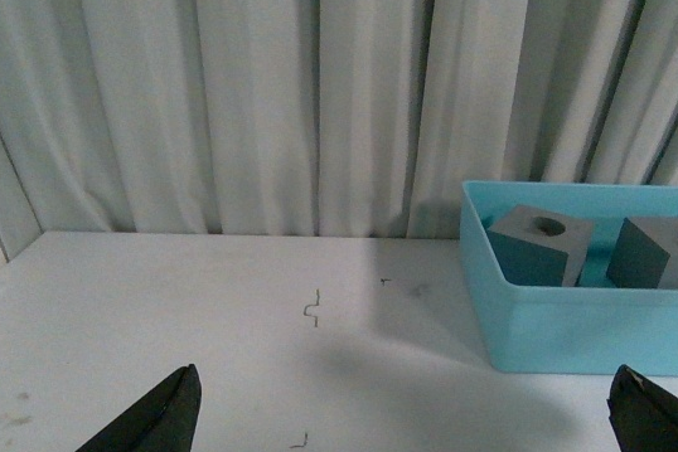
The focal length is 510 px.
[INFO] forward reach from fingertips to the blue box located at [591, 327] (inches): 10.7
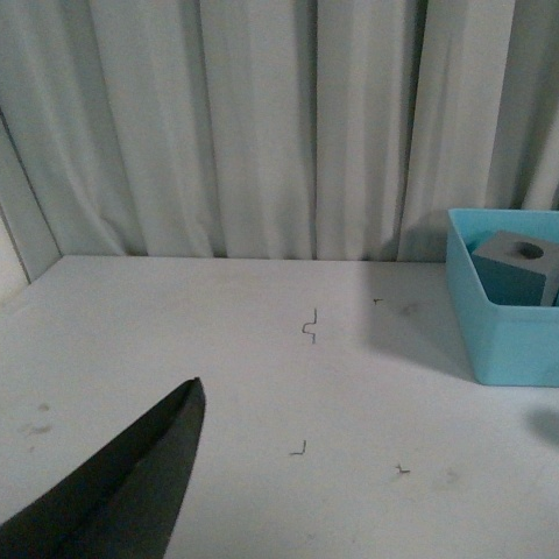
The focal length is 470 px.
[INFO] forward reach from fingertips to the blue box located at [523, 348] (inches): 10.8
